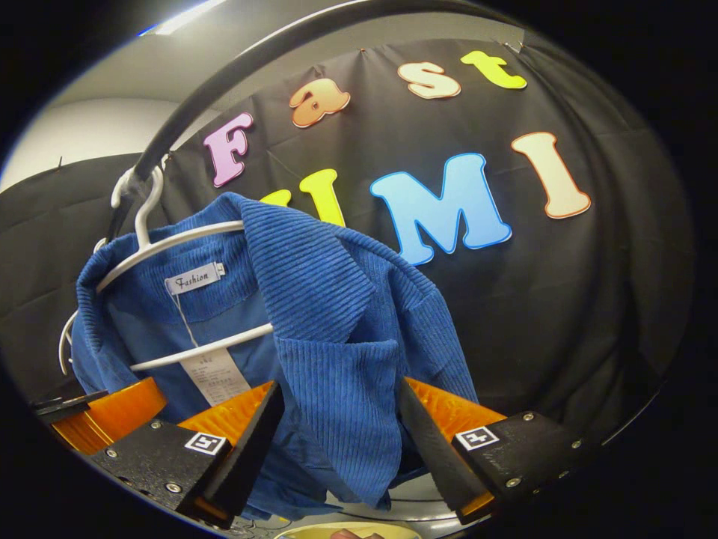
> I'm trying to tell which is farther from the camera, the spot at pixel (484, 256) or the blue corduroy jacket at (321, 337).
The spot at pixel (484, 256).
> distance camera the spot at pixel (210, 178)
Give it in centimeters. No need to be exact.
Roughly 80 cm.
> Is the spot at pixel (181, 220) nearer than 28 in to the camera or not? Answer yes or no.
No.
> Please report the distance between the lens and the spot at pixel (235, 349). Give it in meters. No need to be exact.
Roughly 0.16 m.
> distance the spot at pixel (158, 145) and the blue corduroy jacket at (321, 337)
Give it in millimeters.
Roughly 175 mm.
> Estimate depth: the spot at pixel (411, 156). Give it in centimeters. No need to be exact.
Roughly 59 cm.
